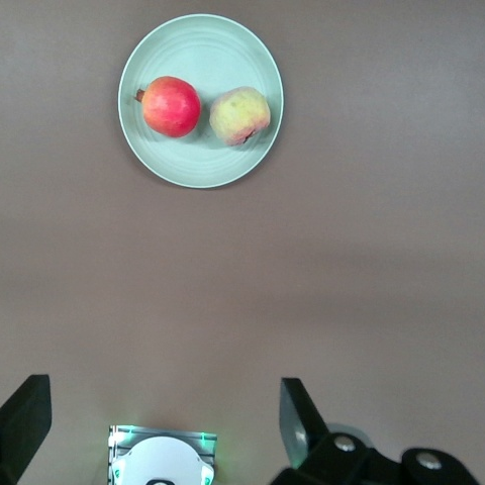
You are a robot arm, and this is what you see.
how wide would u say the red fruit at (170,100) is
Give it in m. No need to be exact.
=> ~0.07 m
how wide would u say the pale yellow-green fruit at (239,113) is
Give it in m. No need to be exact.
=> ~0.08 m
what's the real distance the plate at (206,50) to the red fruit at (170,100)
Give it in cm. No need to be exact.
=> ~11 cm
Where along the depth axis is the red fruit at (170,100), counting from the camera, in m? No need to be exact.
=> ~0.49 m
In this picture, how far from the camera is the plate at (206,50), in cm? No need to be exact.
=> ~54 cm
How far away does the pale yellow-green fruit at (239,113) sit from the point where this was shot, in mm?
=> ~490 mm
